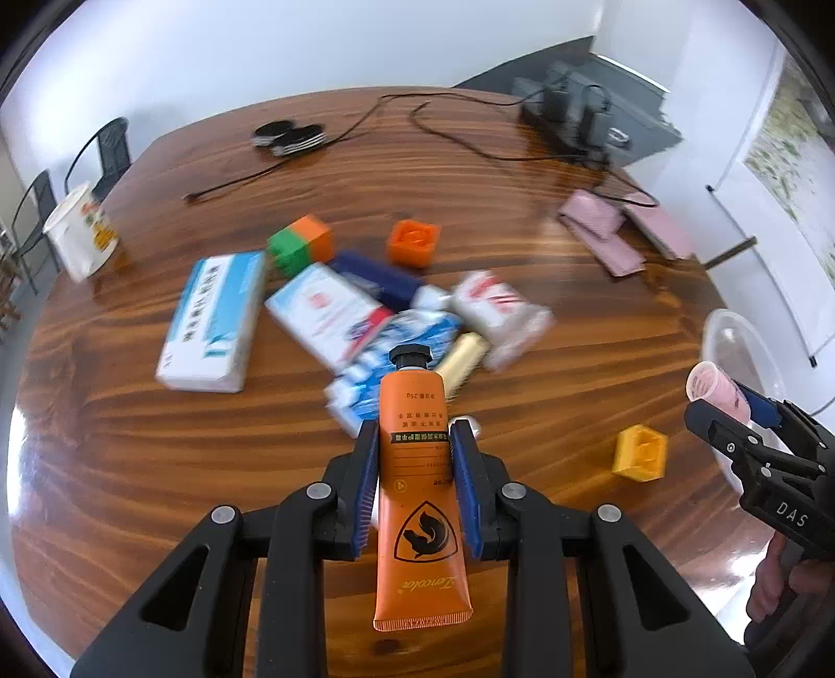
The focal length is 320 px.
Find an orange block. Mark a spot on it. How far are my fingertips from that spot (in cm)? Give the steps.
Where the fingertips would meet: pixel (411, 432), depth ~ 13.1 cm
Orange block: pixel (413, 241), depth ~ 24.6 cm
Ahead = object depth - fingertip depth = 24.6 - 13.1 = 11.5 cm
Right of the fingertips ~ 0.1 cm
Down from the fingertips ~ -12.1 cm
Straight-line distance = sqrt(ahead**2 + right**2 + down**2) = sqrt(11.5**2 + 0.1**2 + (-12.1)**2) = 16.7 cm
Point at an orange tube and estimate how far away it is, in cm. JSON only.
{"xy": [421, 575], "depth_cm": 9.0}
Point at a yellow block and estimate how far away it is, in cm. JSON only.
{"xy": [642, 448], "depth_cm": 16.8}
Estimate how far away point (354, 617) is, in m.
0.13
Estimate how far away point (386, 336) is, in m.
0.19
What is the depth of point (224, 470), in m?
0.17
